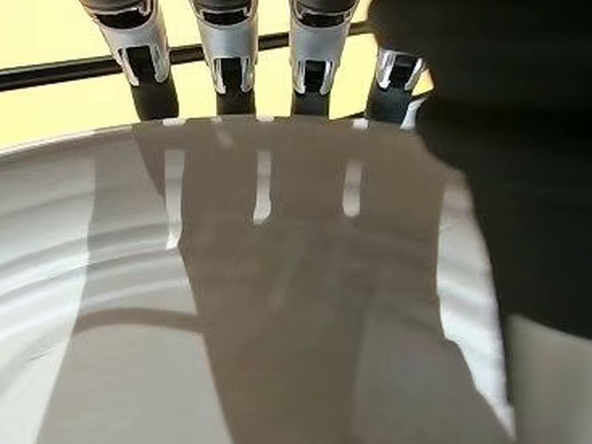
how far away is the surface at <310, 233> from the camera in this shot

12.3 cm

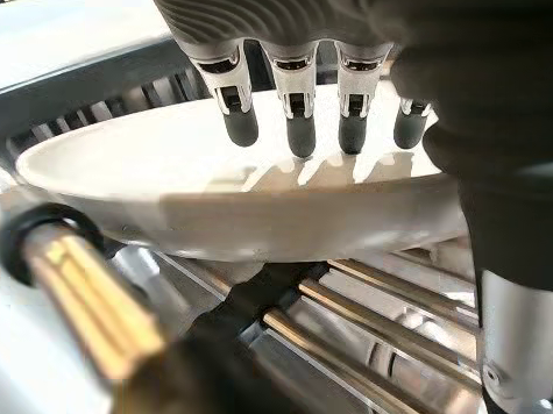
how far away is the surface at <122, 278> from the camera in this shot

10.4 cm

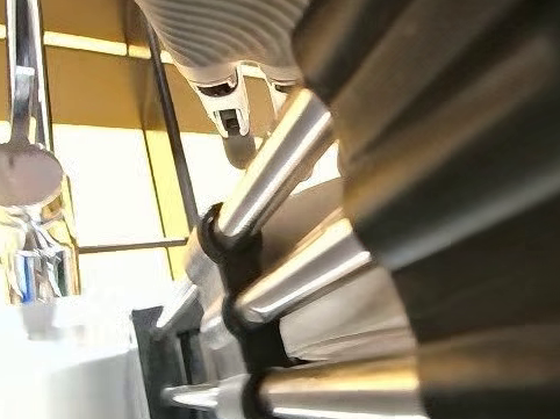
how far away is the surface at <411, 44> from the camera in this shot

5.9 cm

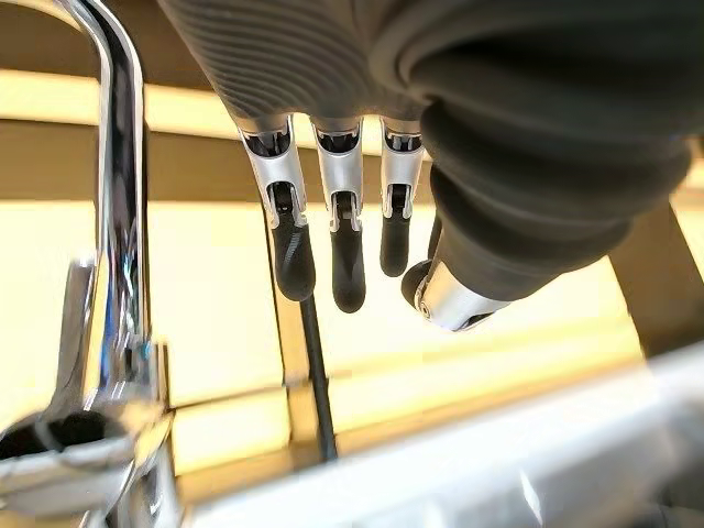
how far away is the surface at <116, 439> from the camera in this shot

18.9 cm

